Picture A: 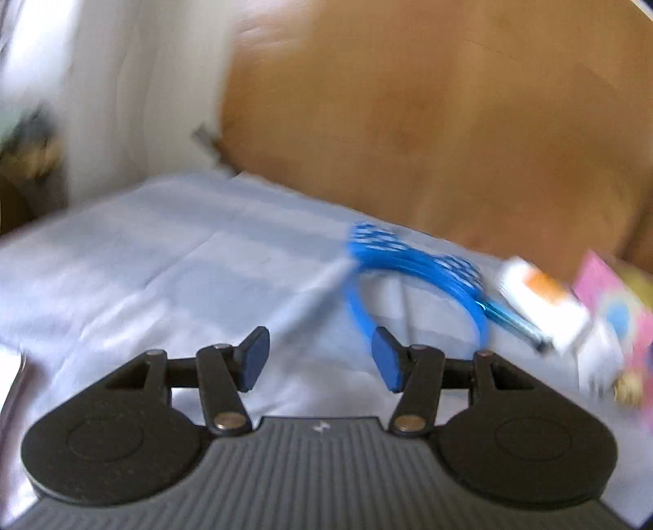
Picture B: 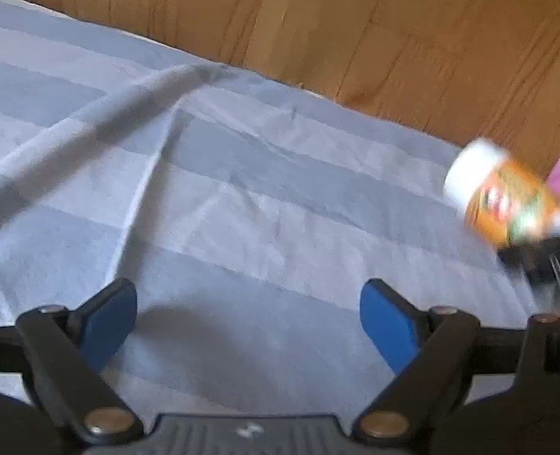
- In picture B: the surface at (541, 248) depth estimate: 236 mm
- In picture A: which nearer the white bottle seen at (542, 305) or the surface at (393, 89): the white bottle seen at (542, 305)
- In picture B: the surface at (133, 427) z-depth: 62 mm
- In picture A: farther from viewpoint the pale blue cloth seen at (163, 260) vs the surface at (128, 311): the pale blue cloth seen at (163, 260)
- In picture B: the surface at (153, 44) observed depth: 349 mm
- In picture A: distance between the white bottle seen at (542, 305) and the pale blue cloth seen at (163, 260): 351 mm
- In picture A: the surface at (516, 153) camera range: 328 mm
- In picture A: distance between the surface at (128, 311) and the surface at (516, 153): 459 mm
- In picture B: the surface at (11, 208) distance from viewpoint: 173 mm
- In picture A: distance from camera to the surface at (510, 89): 285 mm
